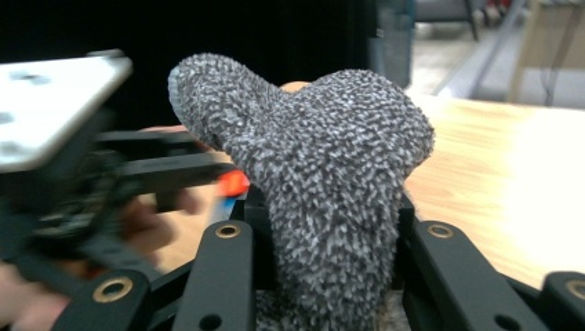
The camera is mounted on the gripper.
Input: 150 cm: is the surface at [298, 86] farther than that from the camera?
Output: no
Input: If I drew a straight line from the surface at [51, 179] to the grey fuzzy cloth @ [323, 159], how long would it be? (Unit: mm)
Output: 97 mm
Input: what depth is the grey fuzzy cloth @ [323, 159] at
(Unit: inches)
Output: 2.8 in
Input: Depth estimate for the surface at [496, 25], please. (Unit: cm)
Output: 291.5 cm
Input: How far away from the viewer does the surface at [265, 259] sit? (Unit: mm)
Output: 76 mm
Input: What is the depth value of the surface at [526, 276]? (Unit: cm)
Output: 23.6 cm
